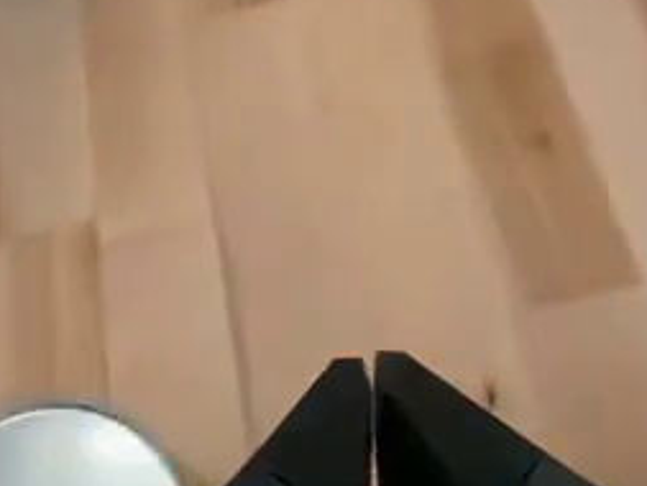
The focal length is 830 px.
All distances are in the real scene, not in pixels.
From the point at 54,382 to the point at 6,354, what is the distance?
0.022 metres

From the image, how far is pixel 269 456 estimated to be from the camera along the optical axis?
7.5cm

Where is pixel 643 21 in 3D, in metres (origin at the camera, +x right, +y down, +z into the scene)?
(0.117, -0.082, 0.310)

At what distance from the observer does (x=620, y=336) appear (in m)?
0.263

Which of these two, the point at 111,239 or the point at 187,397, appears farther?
the point at 111,239

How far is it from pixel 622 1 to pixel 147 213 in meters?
0.195

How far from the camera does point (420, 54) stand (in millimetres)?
317

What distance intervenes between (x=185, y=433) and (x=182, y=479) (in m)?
0.017

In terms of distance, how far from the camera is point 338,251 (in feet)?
0.943

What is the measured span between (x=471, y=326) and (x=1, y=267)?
0.171 metres

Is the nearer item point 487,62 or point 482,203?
point 482,203

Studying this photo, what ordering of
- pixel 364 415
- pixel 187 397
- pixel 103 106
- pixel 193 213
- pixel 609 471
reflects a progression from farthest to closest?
pixel 103 106, pixel 193 213, pixel 187 397, pixel 609 471, pixel 364 415

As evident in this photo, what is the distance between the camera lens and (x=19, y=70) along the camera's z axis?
1.120 feet

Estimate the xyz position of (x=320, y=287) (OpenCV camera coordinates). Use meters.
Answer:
(-0.001, 0.015, 0.283)

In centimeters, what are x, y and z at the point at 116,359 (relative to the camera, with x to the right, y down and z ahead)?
(-7.1, 4.0, 28.1)

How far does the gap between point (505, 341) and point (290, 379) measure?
2.76 inches

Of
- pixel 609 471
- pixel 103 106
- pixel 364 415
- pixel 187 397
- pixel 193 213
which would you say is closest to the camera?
pixel 364 415

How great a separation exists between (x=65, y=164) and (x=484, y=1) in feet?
0.573

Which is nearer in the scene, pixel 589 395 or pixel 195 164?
pixel 589 395

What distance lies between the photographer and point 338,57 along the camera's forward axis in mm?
322

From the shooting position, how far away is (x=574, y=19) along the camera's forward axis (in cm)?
31.5

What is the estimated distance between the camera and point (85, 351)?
0.284m

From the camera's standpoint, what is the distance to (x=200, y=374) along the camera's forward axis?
0.902 feet
